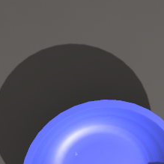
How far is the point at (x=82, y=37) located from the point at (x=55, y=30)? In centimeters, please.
About 1.3 cm, straight-line.
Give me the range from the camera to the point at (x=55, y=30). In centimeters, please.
17.8 cm from the camera.
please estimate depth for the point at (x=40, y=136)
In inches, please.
6.5 in, roughly.
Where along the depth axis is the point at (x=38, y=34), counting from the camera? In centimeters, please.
It's 17.8 cm away.
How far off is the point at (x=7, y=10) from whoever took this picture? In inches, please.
I'd estimate 6.9 in.
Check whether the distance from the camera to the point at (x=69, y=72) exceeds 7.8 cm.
Yes.
